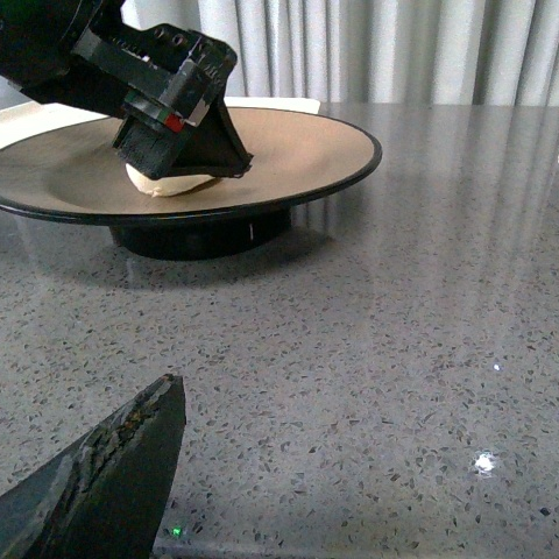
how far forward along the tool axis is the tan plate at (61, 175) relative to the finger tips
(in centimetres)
19.6
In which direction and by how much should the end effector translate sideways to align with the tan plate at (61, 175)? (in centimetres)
left 16.8
